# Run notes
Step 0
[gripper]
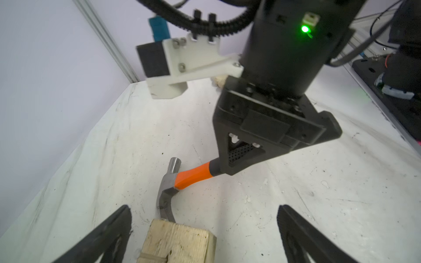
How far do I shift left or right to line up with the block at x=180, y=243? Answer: Left: 1.2 in
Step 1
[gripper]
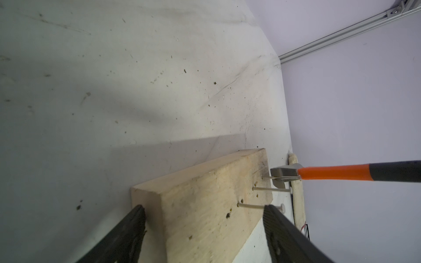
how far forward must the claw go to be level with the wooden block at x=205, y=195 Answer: 0.7 in
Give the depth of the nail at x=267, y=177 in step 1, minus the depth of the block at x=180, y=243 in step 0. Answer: 2.2 in
